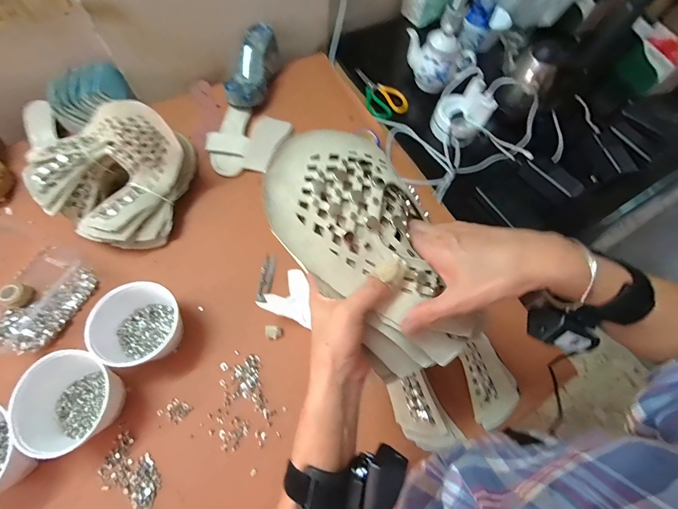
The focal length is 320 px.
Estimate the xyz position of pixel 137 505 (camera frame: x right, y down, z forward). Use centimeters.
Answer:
(-28.4, 35.3, 44.4)

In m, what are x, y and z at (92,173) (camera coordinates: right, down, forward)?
(-0.473, -0.154, 0.603)

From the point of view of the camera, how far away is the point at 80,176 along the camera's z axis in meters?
0.589

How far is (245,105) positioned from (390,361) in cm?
72.6

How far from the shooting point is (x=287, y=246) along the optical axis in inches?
10.34

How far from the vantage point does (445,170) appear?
0.820m

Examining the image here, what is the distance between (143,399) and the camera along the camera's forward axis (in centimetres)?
50.8

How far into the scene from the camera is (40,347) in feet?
1.721

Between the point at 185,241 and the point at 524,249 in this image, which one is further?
the point at 185,241

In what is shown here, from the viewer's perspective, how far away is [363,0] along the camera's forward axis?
3.356 feet

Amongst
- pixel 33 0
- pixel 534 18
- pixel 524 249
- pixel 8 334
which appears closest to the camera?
pixel 524 249

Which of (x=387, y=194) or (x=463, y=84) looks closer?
(x=387, y=194)

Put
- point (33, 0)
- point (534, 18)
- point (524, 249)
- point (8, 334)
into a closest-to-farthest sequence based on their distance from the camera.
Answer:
point (524, 249) < point (8, 334) < point (33, 0) < point (534, 18)

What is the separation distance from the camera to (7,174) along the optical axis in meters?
0.675

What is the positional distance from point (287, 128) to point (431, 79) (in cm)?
45.7

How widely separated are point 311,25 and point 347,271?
0.989 m

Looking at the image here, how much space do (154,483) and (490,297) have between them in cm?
53.1

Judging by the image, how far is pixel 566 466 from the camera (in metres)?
0.237

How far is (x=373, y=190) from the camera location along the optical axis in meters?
0.277

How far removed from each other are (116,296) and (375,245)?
47.6cm

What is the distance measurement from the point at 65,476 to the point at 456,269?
0.629m

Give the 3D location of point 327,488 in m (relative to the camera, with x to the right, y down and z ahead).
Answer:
(-0.009, 0.186, 0.251)

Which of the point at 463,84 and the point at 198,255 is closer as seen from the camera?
the point at 198,255
